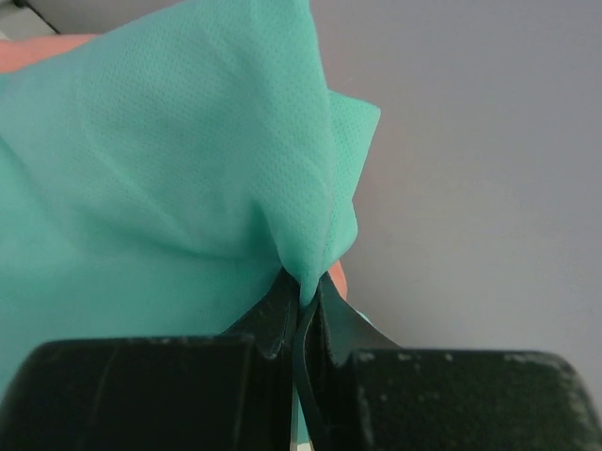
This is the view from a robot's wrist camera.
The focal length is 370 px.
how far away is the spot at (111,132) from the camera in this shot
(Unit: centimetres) 14.5
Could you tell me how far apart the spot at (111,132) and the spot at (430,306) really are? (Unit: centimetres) 30.5
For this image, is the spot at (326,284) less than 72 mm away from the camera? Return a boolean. False
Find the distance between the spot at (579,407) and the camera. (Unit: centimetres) 3.1
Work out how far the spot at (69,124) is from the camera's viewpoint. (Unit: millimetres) 144
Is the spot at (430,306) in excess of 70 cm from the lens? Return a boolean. False
